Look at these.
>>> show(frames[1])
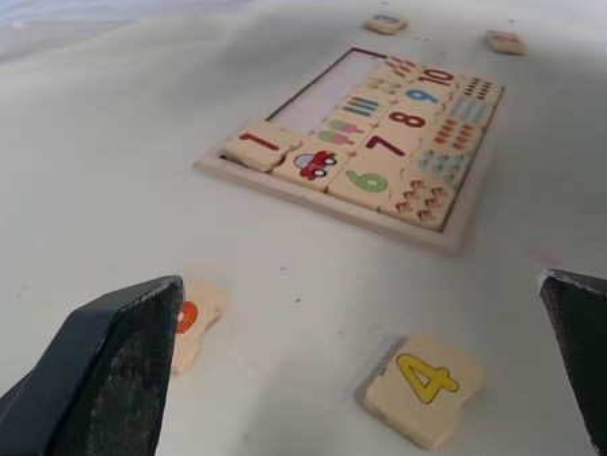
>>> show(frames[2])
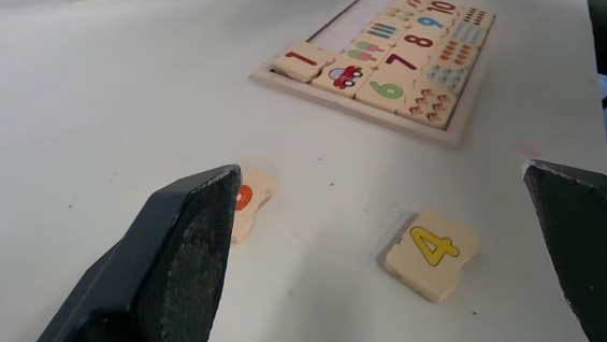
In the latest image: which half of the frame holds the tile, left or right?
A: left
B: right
B
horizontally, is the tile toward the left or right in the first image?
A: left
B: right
B
